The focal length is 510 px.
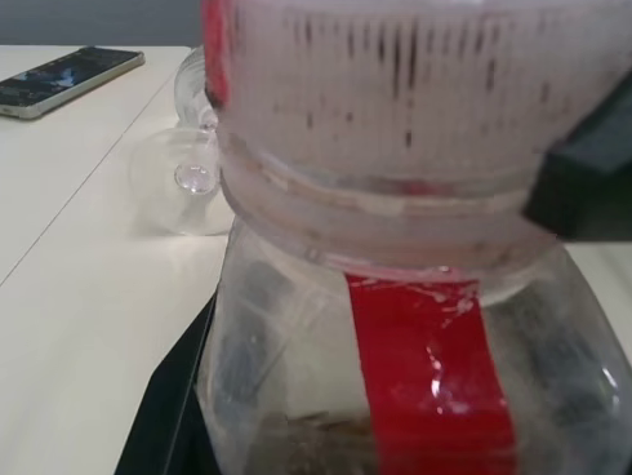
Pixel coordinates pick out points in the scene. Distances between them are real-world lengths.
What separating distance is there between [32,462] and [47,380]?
0.123 feet

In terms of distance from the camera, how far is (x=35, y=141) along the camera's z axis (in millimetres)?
403

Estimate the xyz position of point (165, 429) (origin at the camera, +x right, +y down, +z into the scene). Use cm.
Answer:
(-1.8, 2.3, 6.2)

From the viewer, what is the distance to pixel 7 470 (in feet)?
0.62

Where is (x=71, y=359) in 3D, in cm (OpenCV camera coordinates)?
(-10.7, 5.3, 22.8)

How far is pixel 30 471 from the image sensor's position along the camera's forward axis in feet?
0.62

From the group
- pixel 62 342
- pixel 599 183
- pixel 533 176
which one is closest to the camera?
pixel 599 183

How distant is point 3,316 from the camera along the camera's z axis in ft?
0.82

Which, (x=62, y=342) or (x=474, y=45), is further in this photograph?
(x=62, y=342)

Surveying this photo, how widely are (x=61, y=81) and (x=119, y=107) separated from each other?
7.7 centimetres

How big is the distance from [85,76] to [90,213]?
238 mm

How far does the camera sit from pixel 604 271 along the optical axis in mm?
263

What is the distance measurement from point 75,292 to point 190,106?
205mm

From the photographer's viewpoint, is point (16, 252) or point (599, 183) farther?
point (16, 252)

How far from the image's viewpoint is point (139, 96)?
0.47m

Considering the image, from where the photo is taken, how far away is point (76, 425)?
0.20 metres

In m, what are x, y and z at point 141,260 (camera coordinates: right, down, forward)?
(-0.094, 0.012, 0.280)

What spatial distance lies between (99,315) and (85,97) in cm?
30.7

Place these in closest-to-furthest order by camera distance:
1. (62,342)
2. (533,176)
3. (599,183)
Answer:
(599,183)
(533,176)
(62,342)

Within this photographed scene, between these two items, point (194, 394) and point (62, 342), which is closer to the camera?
point (194, 394)

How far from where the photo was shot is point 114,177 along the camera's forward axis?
0.35 metres

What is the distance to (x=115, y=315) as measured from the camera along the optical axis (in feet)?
0.81

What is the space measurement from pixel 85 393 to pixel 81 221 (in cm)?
13.0
